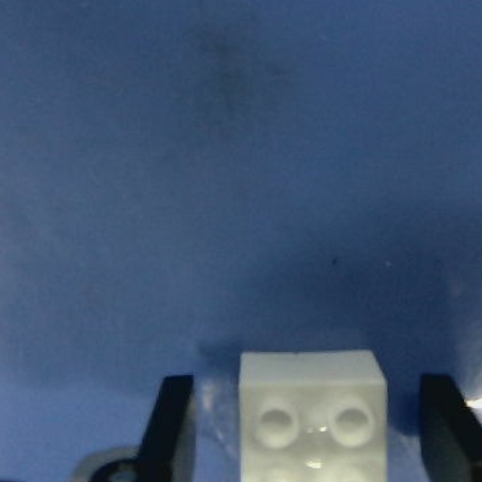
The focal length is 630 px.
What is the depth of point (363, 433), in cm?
15.3
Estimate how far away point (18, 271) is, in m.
0.171
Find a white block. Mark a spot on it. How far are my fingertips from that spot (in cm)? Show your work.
Where the fingertips would meet: pixel (313, 402), depth: about 16.0 cm
White block: pixel (312, 408), depth: about 15.3 cm
Forward = object depth - fingertip depth = 15.3 - 16.0 = -0.7 cm
Right of the fingertips: about -0.1 cm
Down from the fingertips: about -0.1 cm
Straight-line distance = sqrt(forward^2 + right^2 + down^2) = sqrt((-0.7)^2 + (-0.1)^2 + (-0.1)^2) = 0.7 cm
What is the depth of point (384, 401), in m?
0.152
